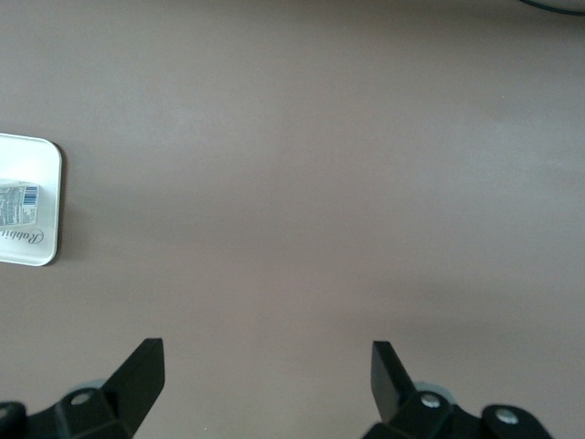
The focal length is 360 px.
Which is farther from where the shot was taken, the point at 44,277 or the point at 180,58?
the point at 44,277

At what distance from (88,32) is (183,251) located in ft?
1.292

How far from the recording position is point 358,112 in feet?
1.911

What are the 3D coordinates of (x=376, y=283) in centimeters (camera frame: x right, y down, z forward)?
(14.1, 10.8, 61.4)

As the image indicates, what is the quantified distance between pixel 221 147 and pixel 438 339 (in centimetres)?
50.4

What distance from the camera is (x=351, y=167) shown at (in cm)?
59.3

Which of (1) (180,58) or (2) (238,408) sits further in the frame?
(2) (238,408)

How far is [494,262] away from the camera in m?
0.606

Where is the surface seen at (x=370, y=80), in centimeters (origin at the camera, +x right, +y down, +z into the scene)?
(12.4, -22.9, 57.6)

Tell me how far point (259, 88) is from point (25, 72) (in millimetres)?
394

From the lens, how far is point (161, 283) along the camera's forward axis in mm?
624

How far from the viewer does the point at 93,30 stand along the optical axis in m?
0.577

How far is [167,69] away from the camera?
0.582 meters

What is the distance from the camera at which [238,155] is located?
1.952ft

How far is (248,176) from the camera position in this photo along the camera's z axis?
23.57 inches

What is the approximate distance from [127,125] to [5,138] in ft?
0.684
